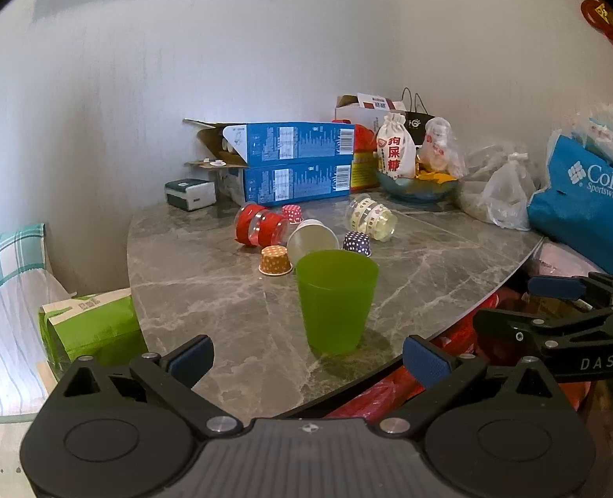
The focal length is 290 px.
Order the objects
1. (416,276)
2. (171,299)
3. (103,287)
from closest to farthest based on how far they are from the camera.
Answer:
(171,299) → (416,276) → (103,287)

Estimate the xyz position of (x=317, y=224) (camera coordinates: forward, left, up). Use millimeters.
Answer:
(387, -14, 32)

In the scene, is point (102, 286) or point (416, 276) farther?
point (102, 286)

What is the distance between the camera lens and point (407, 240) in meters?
0.522

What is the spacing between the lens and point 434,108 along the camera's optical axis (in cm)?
104.7

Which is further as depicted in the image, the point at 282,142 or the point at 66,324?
the point at 282,142

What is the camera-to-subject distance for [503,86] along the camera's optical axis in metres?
0.760

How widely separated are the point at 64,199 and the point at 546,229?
4.194 ft

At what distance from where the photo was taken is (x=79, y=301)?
17.96 inches

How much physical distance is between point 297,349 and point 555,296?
0.246 meters

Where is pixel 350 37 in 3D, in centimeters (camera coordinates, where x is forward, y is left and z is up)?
(90.3, -16.5, 81.7)

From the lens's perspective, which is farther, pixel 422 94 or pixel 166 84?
pixel 422 94

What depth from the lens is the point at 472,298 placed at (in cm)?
34.5

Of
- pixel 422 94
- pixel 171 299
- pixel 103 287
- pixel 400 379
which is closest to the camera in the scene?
pixel 400 379

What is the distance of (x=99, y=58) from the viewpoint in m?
0.516

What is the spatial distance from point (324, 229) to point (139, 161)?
0.625 m

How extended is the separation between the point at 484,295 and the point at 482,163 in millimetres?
544

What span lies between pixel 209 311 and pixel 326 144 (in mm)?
540

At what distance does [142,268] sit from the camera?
0.429 meters

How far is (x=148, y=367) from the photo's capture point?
0.079 m

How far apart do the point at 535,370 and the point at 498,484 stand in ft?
0.180

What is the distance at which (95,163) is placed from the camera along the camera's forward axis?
0.627 m

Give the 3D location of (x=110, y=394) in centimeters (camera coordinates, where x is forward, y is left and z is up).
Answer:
(5.9, 5.3, -3.8)
